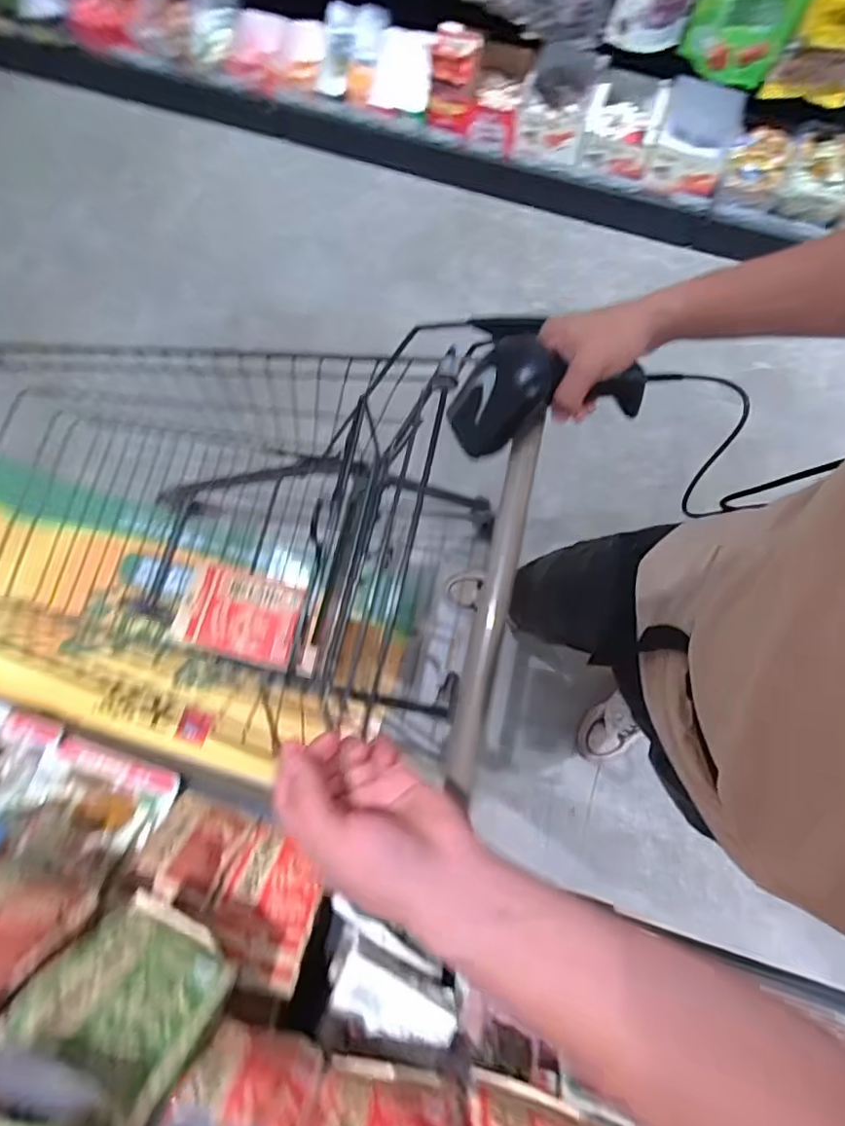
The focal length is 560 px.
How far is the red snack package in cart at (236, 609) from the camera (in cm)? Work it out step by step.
Edges: (183, 597), (296, 634)
Physical span ~ 18.9 cm
Apparent span = sqrt((296 - 183)**2 + (634 - 597)**2) = 119 px
Distance from the camera = focal length * physical span / apparent span = 560 * 18.9 / 119 = 88.9 cm
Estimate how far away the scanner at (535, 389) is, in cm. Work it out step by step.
Edges: (447, 423), (642, 371)
Physical span ~ 16.8 cm
Apparent span = sqrt((642 - 447)**2 + (423 - 371)**2) = 202 px
Distance from the camera = focal length * physical span / apparent span = 560 * 16.8 / 202 = 46.6 cm
